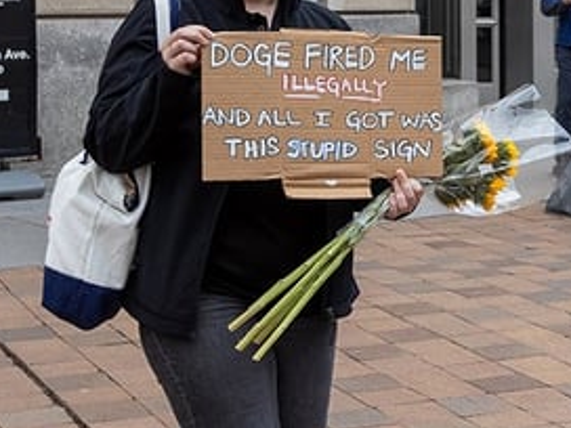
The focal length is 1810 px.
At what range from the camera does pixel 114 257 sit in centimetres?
377

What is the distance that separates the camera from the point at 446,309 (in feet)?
28.0

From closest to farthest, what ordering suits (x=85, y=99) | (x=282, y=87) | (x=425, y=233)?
(x=282, y=87) < (x=425, y=233) < (x=85, y=99)

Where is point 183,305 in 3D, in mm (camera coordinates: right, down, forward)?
(-206, 186, 3685)

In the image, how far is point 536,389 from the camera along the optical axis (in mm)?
6923

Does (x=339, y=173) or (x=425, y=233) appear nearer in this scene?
(x=339, y=173)

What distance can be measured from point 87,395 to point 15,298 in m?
2.05

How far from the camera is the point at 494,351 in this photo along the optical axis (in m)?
7.59

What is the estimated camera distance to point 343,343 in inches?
304

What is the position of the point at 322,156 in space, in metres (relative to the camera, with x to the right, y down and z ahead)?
(0.08, -0.12, 3.70)

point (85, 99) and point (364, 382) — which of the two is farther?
point (85, 99)

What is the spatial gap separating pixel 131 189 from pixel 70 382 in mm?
3355

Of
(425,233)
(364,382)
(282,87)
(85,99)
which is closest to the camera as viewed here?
(282,87)

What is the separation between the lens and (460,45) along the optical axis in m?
18.2

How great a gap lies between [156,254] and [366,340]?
4.15 meters

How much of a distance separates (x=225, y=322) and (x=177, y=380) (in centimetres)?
17

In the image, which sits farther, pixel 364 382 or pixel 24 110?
pixel 24 110

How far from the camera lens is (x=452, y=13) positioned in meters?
18.2

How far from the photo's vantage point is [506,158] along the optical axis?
4.18 meters

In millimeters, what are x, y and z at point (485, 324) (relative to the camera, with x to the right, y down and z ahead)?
(912, 501, 8172)

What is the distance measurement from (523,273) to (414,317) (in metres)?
1.38

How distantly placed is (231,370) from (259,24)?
0.73 m

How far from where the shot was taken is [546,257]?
10.1 m
